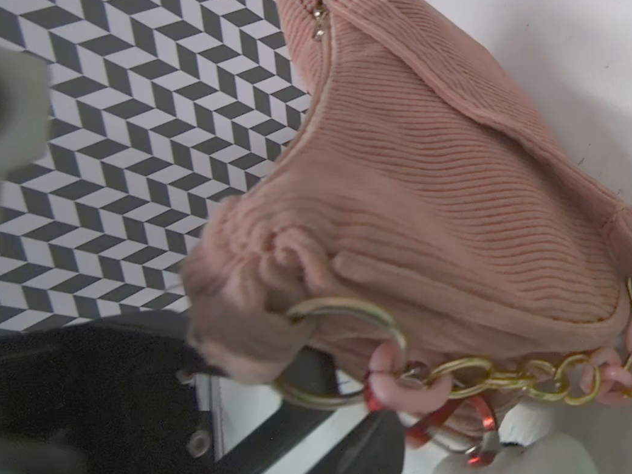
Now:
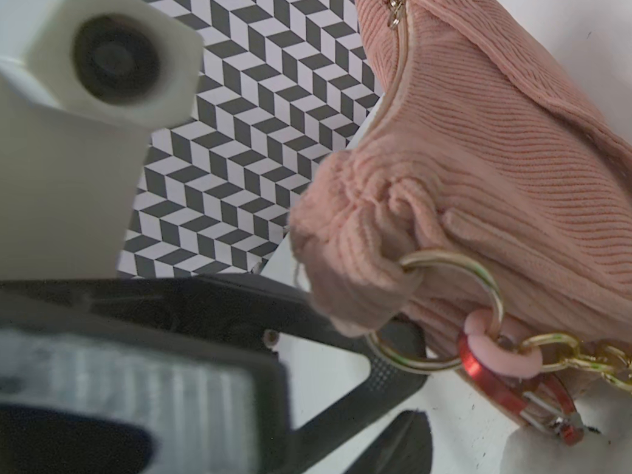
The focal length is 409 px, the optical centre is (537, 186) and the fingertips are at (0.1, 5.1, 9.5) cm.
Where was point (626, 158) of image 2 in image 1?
[554, 166]
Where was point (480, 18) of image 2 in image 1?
[404, 28]
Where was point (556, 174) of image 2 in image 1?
[479, 190]
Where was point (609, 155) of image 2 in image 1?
[538, 162]
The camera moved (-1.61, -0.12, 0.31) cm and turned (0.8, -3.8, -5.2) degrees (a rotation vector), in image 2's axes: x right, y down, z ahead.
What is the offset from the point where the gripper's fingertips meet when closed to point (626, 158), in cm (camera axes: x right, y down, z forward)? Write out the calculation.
Same point in image 1: (554, 166)
Lens distortion: small
With the camera's turn undone = (554, 166) rotated by (-0.8, 3.8, 5.2) degrees = (583, 174)
Disparity in x = 583 - 626 = -43 px
Pixels from centre = 583 - 537 = 46 px
Depth = (focal length × move right - pixels from centre × move ahead) / disparity = (409 × (-1.61) - 46 × 0.31) / (-43) = (-658.49 - 14.26) / (-43) = -672.75 / (-43) = 15.6 cm
Right of the camera = (x - centre x) × depth / focal length = (626 - 537) × 15.6 / 409 = 3.4 cm
Down from the camera = (y - centre y) × depth / focal length = (158 - 186) × 15.6 / 409 = -1.1 cm
Offset = (right, down, depth) - fingertips = (3.4, -1.1, 15.6) - (0.1, 5.1, 9.5) = (3.3, -6.2, 6.1) cm
Between the fingers? no
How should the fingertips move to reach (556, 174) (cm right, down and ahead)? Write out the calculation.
Same point in image 1: (479, 190)
Lens distortion: small
With the camera's turn undone = (479, 190) rotated by (-0.8, 3.8, 5.2) degrees = (506, 192)
Disparity in x = 506 - 556 = -50 px
Pixels from centre = 506 - 537 = -31 px
Depth = (focal length × move right - pixels from centre × move ahead) / disparity = (409 × (-1.61) - (-31) × 0.31) / (-50) = (-658.49 - (-9.61)) / (-50) = -648.88 / (-50) = 13.0 cm
Right of the camera = (x - centre x) × depth / focal length = (556 - 537) × 13.0 / 409 = 0.6 cm
Down from the camera = (y - centre y) × depth / focal length = (174 - 186) × 13.0 / 409 = -0.4 cm
Offset = (right, down, depth) - fingertips = (0.6, -0.4, 13.0) - (0.1, 5.1, 9.5) = (0.5, -5.5, 3.5) cm
Between the fingers? no
